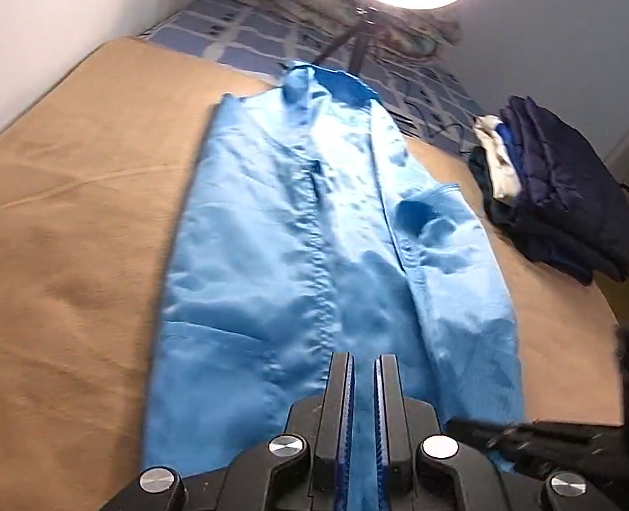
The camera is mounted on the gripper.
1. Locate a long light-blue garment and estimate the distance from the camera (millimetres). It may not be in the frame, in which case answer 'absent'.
(320, 265), 379 mm
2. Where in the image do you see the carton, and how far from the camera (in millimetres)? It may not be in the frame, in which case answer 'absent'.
absent
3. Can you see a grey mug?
No
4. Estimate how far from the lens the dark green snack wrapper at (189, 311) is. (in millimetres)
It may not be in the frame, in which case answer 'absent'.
absent
